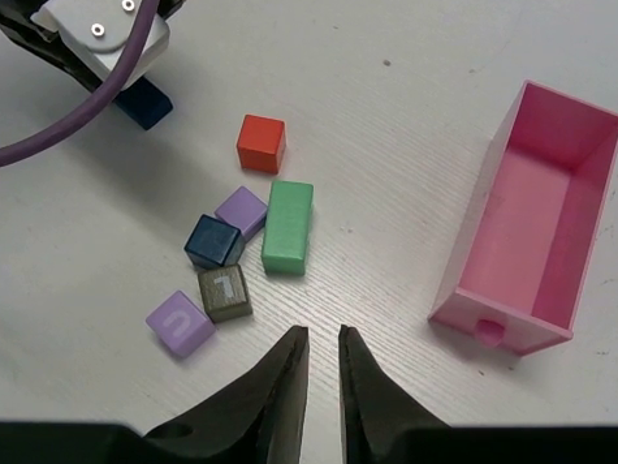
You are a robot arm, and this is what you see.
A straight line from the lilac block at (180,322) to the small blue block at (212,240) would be 6 cm long.
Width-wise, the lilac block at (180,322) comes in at 3 cm.
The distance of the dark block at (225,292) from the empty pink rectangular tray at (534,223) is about 24 cm.
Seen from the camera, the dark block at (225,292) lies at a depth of 33 cm.
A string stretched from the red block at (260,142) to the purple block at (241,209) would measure 5 cm.
